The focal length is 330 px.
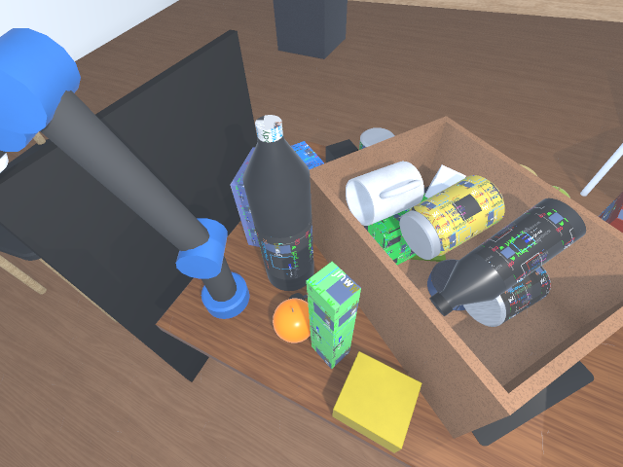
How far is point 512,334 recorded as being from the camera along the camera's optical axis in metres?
0.520

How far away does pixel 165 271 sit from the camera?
0.788 meters

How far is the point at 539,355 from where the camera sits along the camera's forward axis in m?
0.498

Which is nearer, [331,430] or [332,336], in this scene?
[332,336]

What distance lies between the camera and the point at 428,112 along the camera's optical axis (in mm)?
2056

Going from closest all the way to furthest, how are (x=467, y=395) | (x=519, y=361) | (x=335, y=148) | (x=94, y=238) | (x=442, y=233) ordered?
(x=467, y=395)
(x=442, y=233)
(x=519, y=361)
(x=94, y=238)
(x=335, y=148)

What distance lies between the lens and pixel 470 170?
0.595 meters

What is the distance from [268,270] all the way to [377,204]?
0.710 ft

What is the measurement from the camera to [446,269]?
55.6 cm

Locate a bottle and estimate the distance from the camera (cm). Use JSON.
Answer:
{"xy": [280, 206], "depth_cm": 41.2}

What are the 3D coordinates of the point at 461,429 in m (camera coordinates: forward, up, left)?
(0.405, -0.243, -0.186)

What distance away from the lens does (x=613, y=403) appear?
1.502 ft

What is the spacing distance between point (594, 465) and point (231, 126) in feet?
2.942

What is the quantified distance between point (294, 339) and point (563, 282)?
436 mm

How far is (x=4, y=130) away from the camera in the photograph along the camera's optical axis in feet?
1.063

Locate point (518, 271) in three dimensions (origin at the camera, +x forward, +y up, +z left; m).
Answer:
(0.405, -0.048, -0.256)

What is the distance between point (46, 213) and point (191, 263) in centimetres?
26.4

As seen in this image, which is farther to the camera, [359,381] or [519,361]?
[519,361]

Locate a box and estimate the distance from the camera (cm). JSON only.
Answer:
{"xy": [332, 312], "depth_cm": 34.7}

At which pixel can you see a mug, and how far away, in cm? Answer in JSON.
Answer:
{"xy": [380, 194], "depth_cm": 47.6}
